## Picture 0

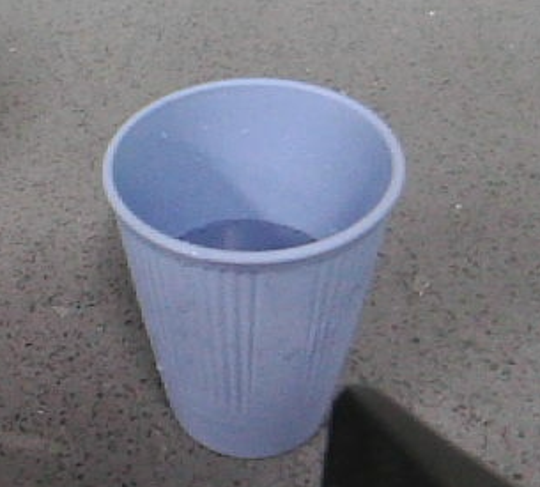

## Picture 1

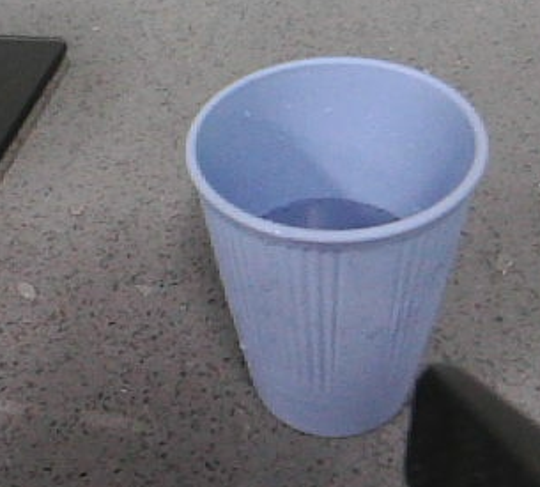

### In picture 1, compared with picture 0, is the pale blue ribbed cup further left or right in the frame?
Right

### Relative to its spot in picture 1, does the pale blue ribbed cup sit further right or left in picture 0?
Left

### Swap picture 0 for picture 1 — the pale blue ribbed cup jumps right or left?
Right

